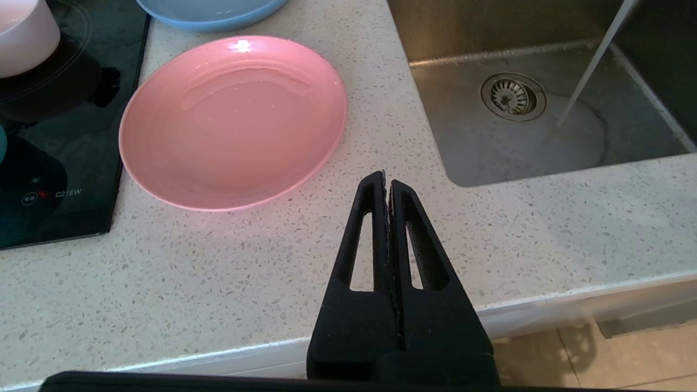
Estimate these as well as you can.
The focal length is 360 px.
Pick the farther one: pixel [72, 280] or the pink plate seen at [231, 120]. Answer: the pink plate seen at [231, 120]
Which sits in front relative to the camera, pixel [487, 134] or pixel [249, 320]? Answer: pixel [249, 320]
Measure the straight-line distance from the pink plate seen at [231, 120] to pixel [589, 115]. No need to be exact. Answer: 0.60 metres
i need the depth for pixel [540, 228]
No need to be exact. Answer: 0.29 metres
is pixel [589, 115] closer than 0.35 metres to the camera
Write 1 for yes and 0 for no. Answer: 0
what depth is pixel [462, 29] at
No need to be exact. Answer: 0.64 metres
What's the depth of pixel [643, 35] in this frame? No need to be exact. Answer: 0.64 metres
